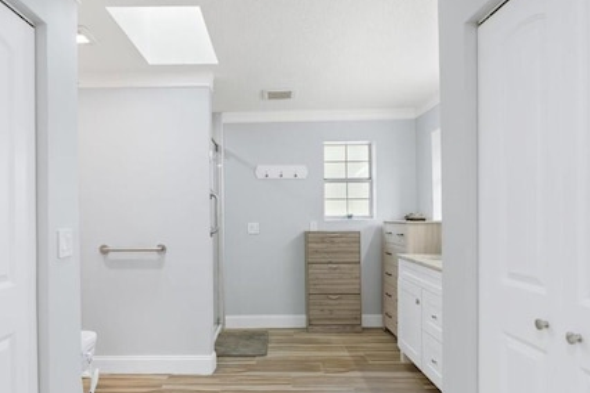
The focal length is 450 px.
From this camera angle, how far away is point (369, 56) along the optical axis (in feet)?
10.8

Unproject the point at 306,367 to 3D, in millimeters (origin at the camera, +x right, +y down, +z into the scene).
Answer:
(91, 1423, 3678)

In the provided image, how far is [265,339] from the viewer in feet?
14.6

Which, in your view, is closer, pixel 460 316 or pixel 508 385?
pixel 508 385

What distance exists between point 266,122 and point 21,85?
11.6 feet

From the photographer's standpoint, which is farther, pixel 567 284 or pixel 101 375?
pixel 101 375

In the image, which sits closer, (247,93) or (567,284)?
(567,284)

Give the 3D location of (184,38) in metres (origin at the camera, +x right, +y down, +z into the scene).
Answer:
(-0.80, -1.14, 3.25)

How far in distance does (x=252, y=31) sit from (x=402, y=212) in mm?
3044

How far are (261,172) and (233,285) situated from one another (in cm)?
132

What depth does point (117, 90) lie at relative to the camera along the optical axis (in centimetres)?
350

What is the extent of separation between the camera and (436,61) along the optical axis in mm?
3472

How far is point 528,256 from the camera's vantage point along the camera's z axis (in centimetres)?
153

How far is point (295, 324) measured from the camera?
4.98 m

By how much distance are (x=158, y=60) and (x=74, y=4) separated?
47.1 inches

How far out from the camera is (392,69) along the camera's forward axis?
366cm

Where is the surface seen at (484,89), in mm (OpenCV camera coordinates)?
(724, -411, 1825)

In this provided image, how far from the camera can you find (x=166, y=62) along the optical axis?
3283 mm

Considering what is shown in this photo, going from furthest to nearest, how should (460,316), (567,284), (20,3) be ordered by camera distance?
(460,316) → (20,3) → (567,284)

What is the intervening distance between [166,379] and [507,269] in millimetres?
2681

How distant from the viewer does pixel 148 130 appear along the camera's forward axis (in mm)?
3519

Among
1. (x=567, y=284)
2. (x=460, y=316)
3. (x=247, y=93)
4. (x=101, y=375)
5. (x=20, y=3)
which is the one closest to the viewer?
(x=567, y=284)

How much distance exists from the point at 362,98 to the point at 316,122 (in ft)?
2.30
